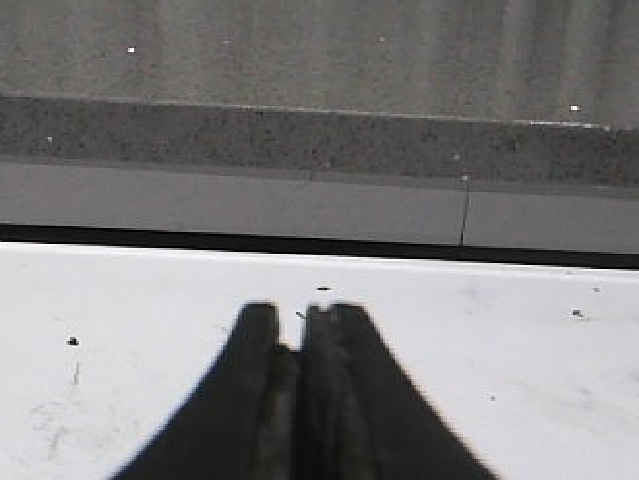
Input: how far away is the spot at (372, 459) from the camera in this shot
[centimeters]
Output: About 8.4 centimeters
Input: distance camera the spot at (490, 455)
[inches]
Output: About 17.1 inches
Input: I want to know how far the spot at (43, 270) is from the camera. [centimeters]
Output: About 56.1 centimeters
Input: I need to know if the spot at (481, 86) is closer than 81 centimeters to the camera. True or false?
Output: True
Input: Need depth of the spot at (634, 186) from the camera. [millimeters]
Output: About 584 millimeters
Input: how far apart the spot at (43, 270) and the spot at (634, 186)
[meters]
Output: About 0.359 meters
